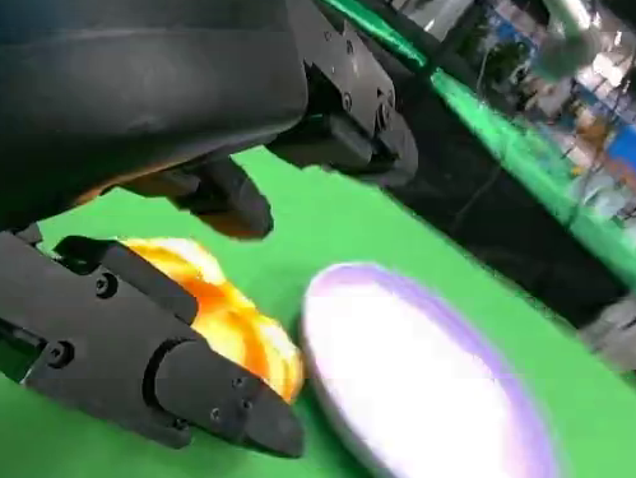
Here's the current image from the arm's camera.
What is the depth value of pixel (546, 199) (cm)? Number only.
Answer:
91.8
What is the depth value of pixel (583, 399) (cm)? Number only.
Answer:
49.4
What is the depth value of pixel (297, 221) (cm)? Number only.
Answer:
43.2
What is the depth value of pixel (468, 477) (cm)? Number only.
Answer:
28.7
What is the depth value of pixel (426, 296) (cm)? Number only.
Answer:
40.6
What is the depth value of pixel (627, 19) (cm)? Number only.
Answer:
478.2
